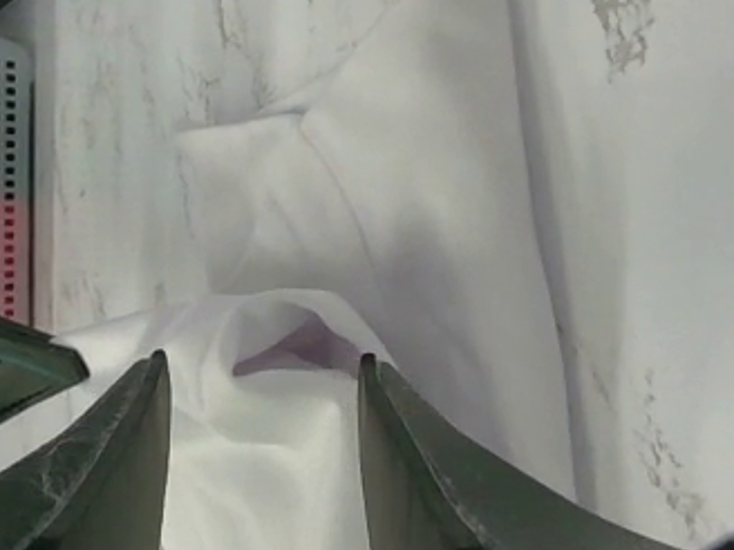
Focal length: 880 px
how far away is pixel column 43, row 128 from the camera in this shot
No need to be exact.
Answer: around 66 cm
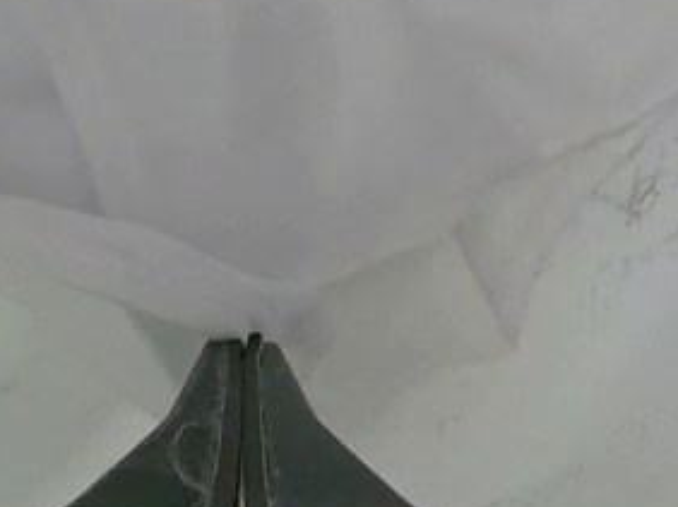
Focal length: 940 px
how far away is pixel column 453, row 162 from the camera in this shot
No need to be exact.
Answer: around 31 cm
